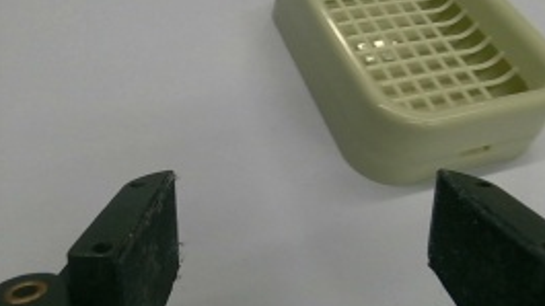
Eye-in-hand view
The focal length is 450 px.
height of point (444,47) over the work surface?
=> 1.5 cm
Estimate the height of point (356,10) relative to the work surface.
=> 1.6 cm
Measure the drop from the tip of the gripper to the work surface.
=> 4.0 cm
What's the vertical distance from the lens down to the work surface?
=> 13.6 cm
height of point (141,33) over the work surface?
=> 0.0 cm
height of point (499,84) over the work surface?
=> 1.9 cm
